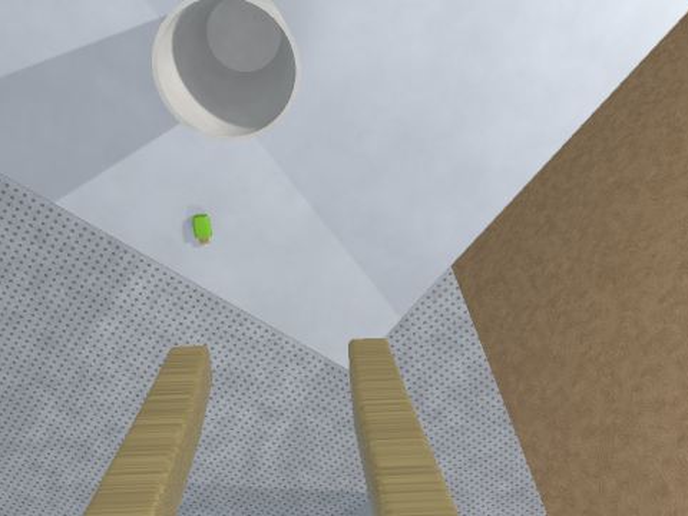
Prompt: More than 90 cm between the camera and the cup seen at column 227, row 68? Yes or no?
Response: No.

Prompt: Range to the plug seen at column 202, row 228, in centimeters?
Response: 53.0

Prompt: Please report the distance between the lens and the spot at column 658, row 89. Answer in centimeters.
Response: 90.2

